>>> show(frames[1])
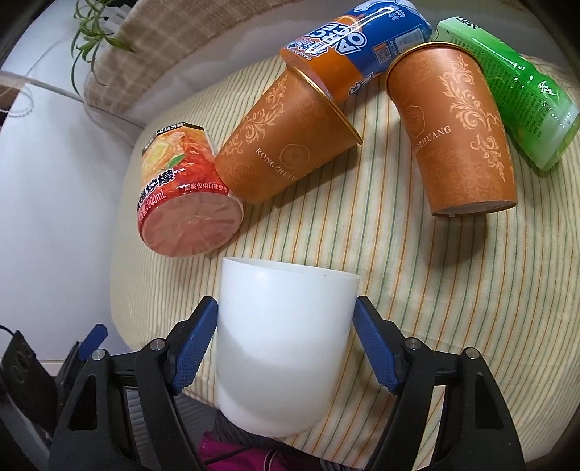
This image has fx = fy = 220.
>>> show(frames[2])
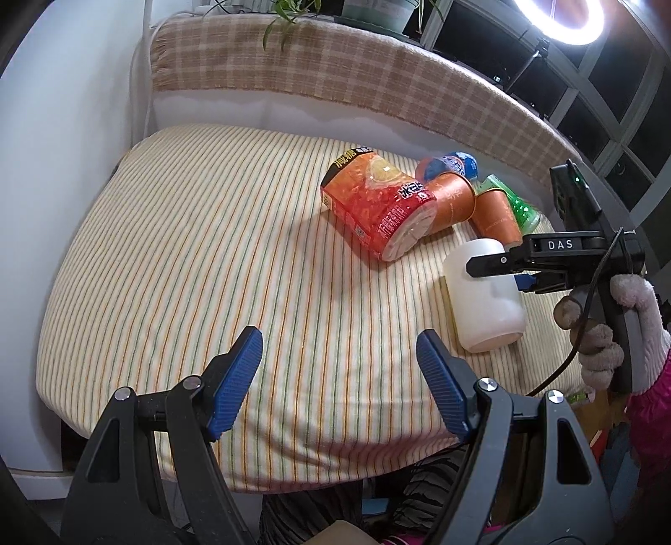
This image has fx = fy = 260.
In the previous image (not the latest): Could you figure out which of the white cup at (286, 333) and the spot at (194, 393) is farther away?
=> The spot at (194, 393)
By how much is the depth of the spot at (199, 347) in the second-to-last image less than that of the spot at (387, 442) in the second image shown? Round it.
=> 3 inches
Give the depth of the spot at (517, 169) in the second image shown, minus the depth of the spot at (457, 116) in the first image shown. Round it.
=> 15 inches
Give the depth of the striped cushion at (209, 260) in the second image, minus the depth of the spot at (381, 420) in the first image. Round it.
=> 4 inches
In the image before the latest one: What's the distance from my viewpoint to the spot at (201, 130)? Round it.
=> 7 inches
